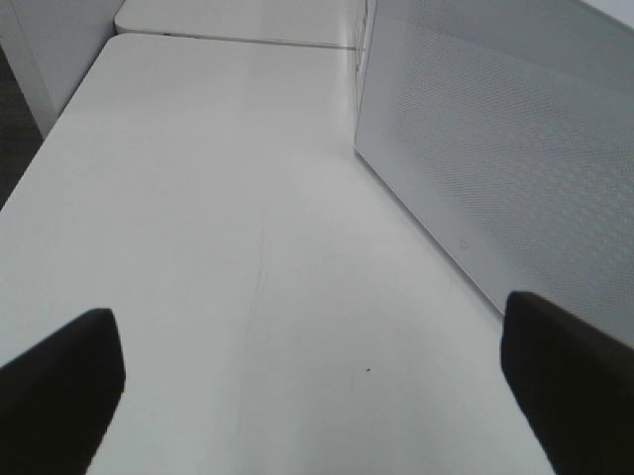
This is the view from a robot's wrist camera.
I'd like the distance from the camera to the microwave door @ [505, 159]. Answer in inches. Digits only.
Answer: 14.1
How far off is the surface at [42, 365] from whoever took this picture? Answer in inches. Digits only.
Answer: 3.6
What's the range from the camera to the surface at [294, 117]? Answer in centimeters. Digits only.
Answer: 59.8
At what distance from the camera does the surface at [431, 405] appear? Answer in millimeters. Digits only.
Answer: 364
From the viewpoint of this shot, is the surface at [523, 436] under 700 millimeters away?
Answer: yes
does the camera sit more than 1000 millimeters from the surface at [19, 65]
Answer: no
